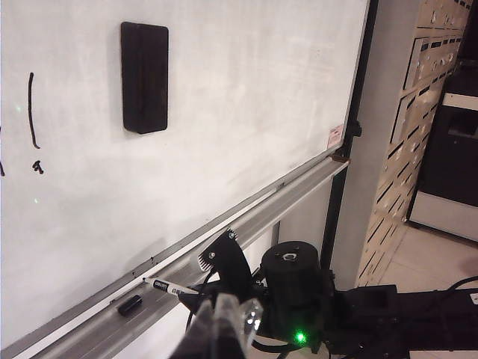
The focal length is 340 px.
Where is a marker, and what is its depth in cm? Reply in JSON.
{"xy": [166, 286], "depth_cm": 50.5}
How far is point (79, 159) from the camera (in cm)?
38.4
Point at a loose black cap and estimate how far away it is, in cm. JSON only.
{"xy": [129, 304], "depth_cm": 49.4}
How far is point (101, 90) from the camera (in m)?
0.380
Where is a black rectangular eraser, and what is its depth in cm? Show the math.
Pixel: (144, 77)
Edge pixels: (144, 24), (144, 133)
Size in the image = 133 − 24 = 109 px
Actual size ≈ 12.3 cm
Depth = focal length × actual size ÷ size in the image = 340 × 12.3 ÷ 109 = 38.4 cm
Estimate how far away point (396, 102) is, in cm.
108.3
